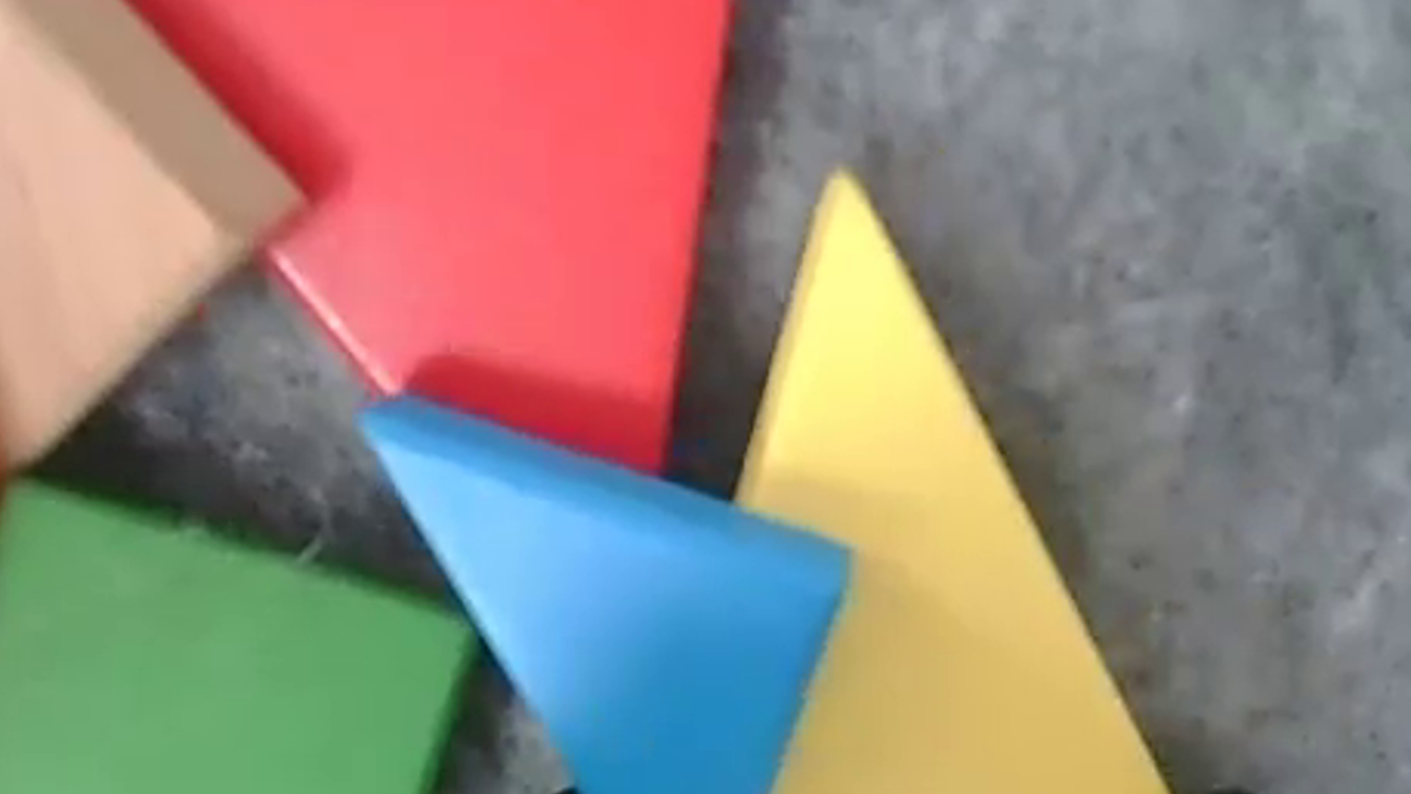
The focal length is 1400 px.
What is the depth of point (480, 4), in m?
0.094
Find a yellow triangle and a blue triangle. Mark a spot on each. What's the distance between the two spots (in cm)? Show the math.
Yellow triangle: pixel (890, 786), depth ≈ 11.3 cm
Blue triangle: pixel (640, 634), depth ≈ 10.0 cm
Difference in the image plane ≈ 2.3 cm
Depth difference = 11.3 − 10.0 = 1.3 cm
Straight-line distance = √(difference in the image plane² + depth difference²) = √(2.3² + 1.3²) = 2.6 cm
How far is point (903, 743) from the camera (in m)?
0.112
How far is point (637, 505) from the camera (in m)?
0.097
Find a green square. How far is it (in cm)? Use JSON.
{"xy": [174, 746], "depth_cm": 11.0}
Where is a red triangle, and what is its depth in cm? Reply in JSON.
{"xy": [477, 94], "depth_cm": 9.6}
